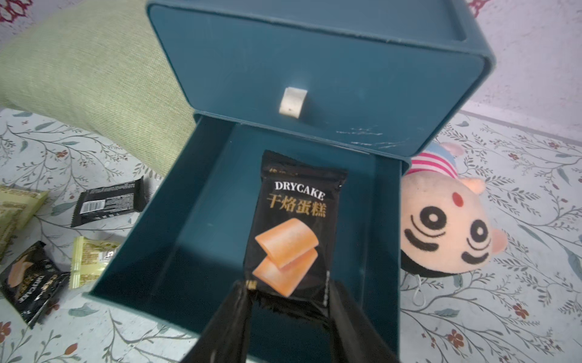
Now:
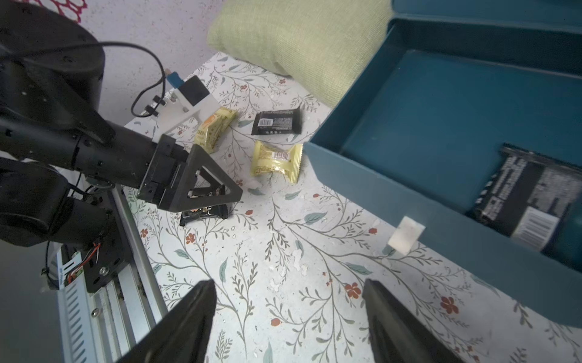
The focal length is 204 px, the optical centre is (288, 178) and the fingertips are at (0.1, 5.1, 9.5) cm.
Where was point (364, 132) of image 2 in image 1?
[201, 220]
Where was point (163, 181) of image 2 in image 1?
out of view
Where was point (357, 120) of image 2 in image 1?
[189, 208]
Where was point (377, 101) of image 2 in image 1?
[211, 181]
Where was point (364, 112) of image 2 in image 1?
[197, 197]
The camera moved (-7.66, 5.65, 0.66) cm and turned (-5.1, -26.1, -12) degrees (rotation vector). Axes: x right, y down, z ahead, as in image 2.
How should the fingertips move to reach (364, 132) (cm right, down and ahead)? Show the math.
Match in image 1: (201, 220)
Lens distortion: small
Without the rotation = (201, 220) rotated by (5.1, 26.1, 12) degrees = (294, 191)
Shift in x = 294 − 364 = -70 px
Pixels from centre = 294 − 288 = 6 px
Depth = (focal length × move right − pixels from centre × move ahead) / shift = (204 × (-7.66) − 6 × 0.66) / (-70) = (-1562.64 − 3.96) / (-70) = -1566.6 / (-70) = 22.4 cm
Right of the camera ≈ 8.4 cm
Down from the camera ≈ -4.7 cm
Offset = (right, down, depth) − fingertips = (8.4, -4.7, 22.4) − (0.1, 5.1, 9.5) = (8.3, -9.8, 12.9) cm
If I closed now, would that point be between the fingertips? no
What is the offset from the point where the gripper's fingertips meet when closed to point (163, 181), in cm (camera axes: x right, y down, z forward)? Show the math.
Match in image 1: out of view, so can't triangulate
Depth ≈ 21.2 cm
Right of the camera = (x − centre x) × depth / focal length = (163 − 288) × 21.2 / 204 = -13.0 cm
Down from the camera = (y − centre y) × depth / focal length = (181 − 178) × 21.2 / 204 = 0.3 cm
Offset = (right, down, depth) − fingertips = (-13.0, 0.3, 21.2) − (0.1, 5.1, 9.5) = (-13.1, -4.8, 11.7) cm
If I closed now, would that point be between the fingertips? no
